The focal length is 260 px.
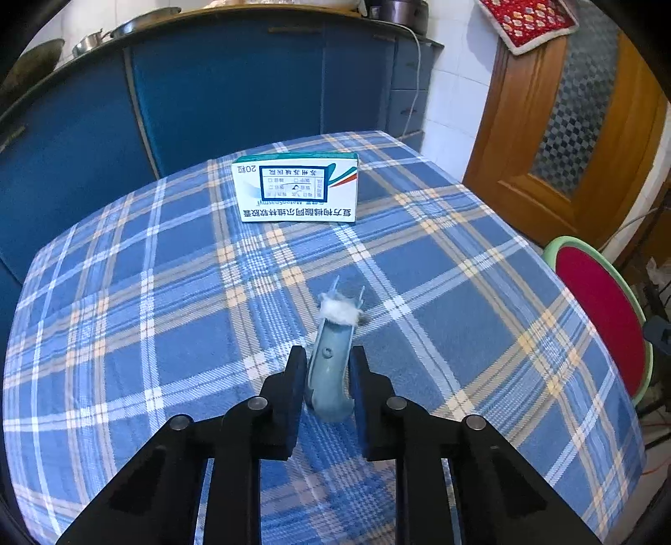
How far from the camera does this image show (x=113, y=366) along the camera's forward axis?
117mm

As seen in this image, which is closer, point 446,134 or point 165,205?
point 165,205

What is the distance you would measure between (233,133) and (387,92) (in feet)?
2.065

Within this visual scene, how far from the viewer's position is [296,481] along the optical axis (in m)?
0.091

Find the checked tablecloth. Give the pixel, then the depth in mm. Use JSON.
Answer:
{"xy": [167, 293], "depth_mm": 151}

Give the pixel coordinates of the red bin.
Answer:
(599,310)

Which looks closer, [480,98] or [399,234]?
[399,234]

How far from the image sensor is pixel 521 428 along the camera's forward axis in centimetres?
9.8

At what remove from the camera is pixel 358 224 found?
191mm

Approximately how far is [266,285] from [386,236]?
0.302 feet

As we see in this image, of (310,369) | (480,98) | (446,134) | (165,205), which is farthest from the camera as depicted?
(446,134)

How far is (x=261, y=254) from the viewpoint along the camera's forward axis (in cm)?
17.1

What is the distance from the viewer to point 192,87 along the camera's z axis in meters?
0.324

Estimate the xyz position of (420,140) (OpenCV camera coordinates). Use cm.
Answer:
(48.1, -77.0, 114.9)

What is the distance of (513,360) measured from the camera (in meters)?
0.123

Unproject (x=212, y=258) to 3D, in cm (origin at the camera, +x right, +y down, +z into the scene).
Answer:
(-8.3, -2.0, 16.9)

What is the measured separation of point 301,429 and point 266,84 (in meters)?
0.623

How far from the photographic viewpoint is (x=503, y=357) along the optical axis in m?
0.125

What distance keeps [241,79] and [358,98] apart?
1.414 ft
